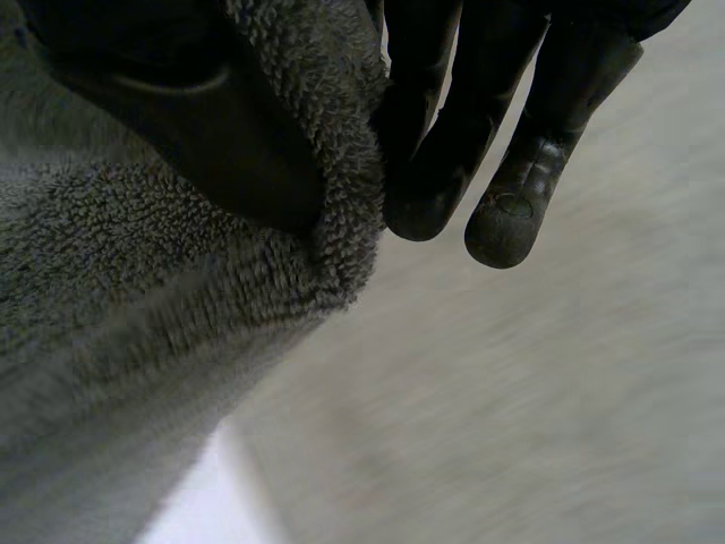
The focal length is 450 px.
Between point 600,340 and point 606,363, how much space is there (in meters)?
0.025

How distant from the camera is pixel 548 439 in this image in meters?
0.502

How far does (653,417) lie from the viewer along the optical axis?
47.3cm

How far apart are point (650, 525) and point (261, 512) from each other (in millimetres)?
445

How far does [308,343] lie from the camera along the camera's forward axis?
577 mm

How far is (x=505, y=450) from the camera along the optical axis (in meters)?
0.512

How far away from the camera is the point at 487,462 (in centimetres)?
51.6

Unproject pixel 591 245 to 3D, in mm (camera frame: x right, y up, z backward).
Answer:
(266, 26, -506)

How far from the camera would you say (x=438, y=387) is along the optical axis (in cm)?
53.6

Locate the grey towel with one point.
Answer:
(137, 317)

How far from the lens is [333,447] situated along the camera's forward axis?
55.9 cm

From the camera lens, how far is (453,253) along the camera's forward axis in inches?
21.40

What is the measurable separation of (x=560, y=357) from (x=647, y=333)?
0.094 m

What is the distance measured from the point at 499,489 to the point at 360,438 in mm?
170

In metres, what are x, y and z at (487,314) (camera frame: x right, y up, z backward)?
(0.153, -0.055, -0.529)
